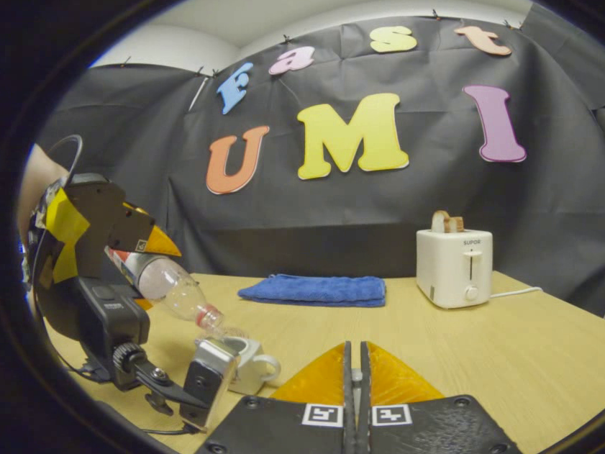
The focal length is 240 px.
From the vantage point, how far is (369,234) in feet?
2.087

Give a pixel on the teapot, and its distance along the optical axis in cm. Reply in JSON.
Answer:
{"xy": [253, 365], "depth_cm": 18.3}

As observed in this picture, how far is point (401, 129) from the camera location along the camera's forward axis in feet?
1.941

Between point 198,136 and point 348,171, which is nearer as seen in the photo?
point 348,171

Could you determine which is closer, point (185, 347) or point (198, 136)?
point (185, 347)

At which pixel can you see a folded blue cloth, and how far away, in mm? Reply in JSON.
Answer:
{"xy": [313, 291], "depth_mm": 509}

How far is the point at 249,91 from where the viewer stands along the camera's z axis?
94.1 centimetres

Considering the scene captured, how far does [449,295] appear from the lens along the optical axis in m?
0.343

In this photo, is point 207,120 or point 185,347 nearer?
point 185,347

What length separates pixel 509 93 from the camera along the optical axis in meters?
0.374

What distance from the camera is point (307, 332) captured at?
1.171ft

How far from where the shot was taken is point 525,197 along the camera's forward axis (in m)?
0.405

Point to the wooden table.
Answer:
[543, 365]

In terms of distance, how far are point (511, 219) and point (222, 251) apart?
1.020m

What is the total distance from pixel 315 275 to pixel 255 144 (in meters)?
0.620

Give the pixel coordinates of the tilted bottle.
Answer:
(173, 289)

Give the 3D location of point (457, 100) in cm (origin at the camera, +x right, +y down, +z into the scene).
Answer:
(44.3, -47.3, 49.1)

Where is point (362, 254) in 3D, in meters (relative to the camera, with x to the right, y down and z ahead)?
(0.175, 0.091, 0.653)

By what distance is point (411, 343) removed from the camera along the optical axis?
262mm

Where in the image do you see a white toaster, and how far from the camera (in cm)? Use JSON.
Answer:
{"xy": [455, 268], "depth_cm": 33.8}

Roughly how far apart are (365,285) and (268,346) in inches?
11.13

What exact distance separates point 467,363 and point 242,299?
0.520 metres
